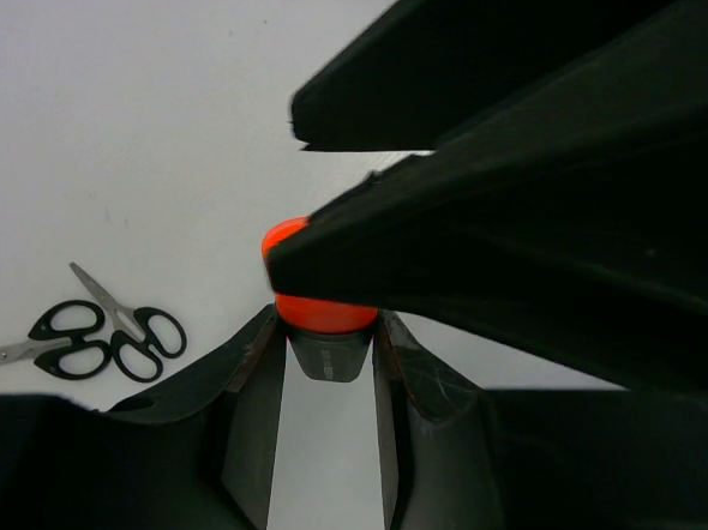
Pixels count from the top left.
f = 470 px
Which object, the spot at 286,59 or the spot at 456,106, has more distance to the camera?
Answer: spot at 286,59
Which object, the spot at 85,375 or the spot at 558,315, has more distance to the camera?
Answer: spot at 85,375
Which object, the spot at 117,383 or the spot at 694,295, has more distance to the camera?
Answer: spot at 117,383
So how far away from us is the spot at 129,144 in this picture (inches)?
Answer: 14.9
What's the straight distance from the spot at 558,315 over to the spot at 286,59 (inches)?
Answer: 14.3
